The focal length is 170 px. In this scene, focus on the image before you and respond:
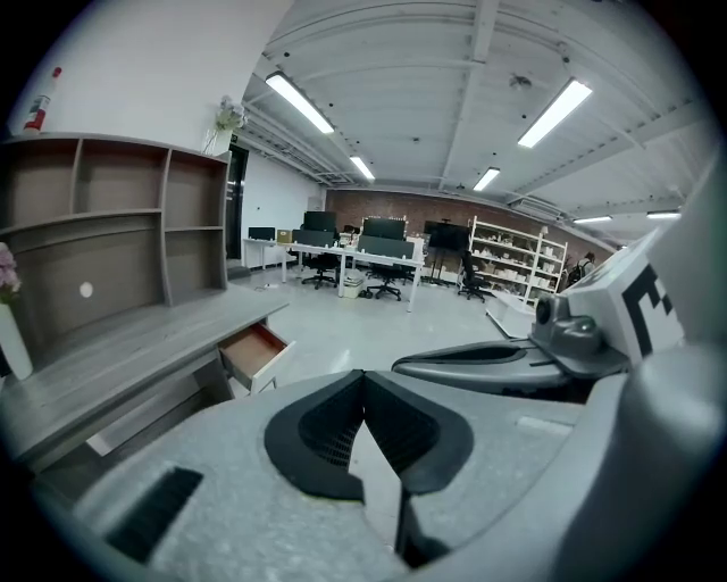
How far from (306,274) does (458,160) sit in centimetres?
412.3

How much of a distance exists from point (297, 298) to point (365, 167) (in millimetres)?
3009

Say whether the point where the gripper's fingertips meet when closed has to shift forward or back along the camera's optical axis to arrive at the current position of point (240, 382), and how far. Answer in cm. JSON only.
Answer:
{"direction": "forward", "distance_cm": 31.3}

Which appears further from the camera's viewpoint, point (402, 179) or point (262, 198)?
point (402, 179)

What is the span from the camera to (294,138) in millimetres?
2442

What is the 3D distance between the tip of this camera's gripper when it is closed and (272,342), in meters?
0.62

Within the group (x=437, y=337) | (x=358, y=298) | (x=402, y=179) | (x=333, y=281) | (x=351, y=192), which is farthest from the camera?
(x=351, y=192)

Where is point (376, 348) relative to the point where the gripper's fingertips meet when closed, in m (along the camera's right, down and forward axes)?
(0.107, 0.548, 1.480)

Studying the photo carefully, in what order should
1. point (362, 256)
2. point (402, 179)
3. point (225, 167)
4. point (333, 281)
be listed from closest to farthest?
point (225, 167) < point (362, 256) < point (333, 281) < point (402, 179)

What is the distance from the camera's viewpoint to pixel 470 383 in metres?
0.07

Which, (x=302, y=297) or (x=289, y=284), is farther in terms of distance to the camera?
(x=289, y=284)

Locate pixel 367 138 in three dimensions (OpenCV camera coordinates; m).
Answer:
(0.053, -2.769, 2.609)

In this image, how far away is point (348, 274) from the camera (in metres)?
2.82

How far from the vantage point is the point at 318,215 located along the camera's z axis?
2671mm

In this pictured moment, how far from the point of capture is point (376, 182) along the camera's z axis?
4.78 meters

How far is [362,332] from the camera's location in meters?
1.83

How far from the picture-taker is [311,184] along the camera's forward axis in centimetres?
470.3

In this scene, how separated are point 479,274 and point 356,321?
3830mm

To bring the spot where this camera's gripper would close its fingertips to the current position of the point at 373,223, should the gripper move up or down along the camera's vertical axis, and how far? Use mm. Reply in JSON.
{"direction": "up", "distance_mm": 972}

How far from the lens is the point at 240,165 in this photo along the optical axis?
2604mm

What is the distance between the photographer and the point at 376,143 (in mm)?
2789

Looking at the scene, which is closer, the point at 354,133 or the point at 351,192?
the point at 354,133

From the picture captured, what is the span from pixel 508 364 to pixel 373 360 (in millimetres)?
1456

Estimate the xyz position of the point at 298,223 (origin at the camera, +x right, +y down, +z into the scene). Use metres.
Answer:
(-1.929, -1.826, 4.625)

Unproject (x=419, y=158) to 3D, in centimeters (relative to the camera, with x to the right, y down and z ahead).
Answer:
(117.9, -273.7, 307.6)

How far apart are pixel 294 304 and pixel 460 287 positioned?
13.120 feet

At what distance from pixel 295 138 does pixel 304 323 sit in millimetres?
3281
